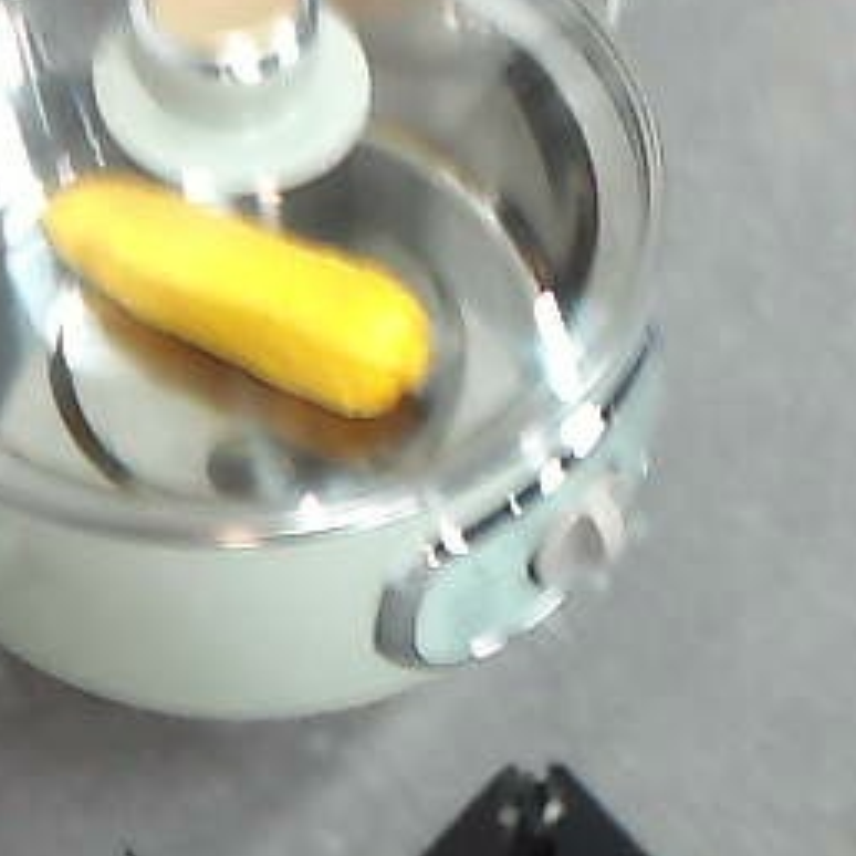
How wide is the corn seen at (326, 326), for grasping purposes?
[A] 13 cm
[B] 8 cm
[C] 4 cm
[D] 23 cm
[C] 4 cm
In the real world, how long is the corn seen at (326, 326)?
[A] 24 cm
[B] 13 cm
[B] 13 cm
